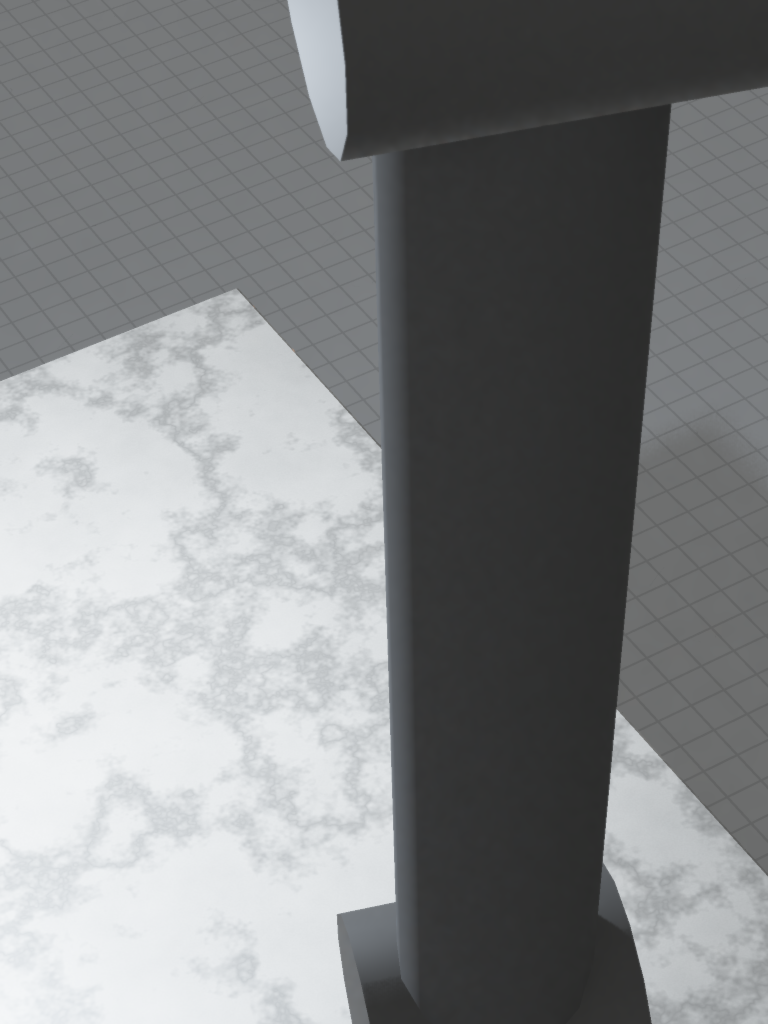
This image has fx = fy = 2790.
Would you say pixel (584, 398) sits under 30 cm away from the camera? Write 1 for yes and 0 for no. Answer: 0
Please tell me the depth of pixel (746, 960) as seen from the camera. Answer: 116.8 cm
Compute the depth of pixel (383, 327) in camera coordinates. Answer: 66.2 cm
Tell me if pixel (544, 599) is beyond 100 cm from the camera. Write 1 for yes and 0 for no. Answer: 0
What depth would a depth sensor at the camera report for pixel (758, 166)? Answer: 296.3 cm
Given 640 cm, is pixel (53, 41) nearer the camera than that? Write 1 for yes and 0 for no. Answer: 1
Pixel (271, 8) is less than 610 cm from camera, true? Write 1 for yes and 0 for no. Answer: 1
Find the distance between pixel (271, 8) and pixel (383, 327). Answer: 265.0 cm
